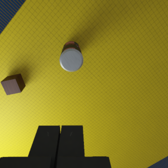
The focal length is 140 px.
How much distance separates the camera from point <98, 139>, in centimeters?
around 58.6 cm
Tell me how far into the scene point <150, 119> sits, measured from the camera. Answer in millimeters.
around 561 mm
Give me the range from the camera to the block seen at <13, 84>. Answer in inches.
around 15.7 in
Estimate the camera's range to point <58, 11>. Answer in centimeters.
around 37.1 cm
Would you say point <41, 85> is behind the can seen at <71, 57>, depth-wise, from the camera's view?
yes
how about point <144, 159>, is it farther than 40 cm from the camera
yes
